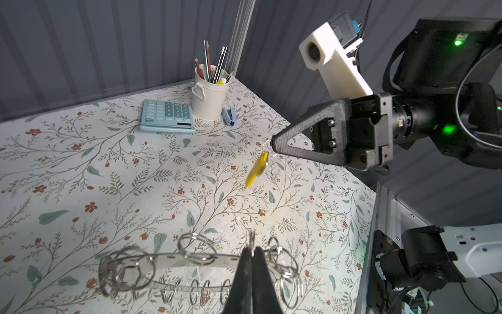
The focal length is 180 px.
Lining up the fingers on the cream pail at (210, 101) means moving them 10 centimeters to the left and 0 centimeters up.
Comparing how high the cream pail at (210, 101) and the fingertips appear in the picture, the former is higher.
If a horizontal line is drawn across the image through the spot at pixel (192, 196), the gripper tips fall below it.
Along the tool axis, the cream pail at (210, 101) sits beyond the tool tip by 43 centimeters.
